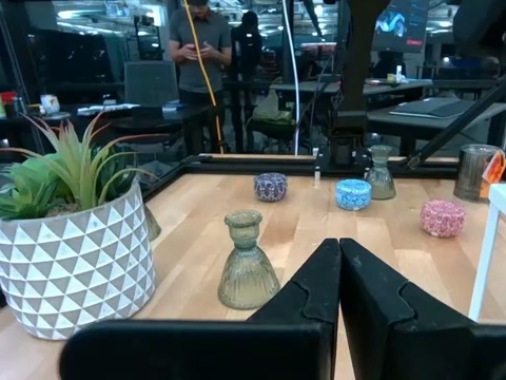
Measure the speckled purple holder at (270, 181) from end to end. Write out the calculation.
True size ≈ 5.8 cm
Edge pixels: (254, 187), (286, 187)
Size in pixels = 286 - 254 = 32 px
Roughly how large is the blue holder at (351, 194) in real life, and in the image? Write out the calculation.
True size ≈ 6.0 cm
Edge pixels: (335, 195), (370, 195)
Size in pixels = 370 - 335 = 35 px
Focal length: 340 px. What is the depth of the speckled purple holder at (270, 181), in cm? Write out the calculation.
Distance = focal length × true size / size in pixels = 340 × 5.8 / 32 = 61.6 cm
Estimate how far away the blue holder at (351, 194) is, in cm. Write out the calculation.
Distance = focal length × true size / size in pixels = 340 × 6.0 / 35 = 58.3 cm
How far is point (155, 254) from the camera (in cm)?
46.7
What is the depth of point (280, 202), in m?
0.641
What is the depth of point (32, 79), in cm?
280.2
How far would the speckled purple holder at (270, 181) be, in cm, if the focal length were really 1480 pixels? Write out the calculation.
Distance = focal length × true size / size in pixels = 1480 × 5.8 / 32 = 268.2 cm
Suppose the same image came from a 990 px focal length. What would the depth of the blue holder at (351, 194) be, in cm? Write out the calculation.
Distance = focal length × true size / size in pixels = 990 × 6.0 / 35 = 169.7 cm
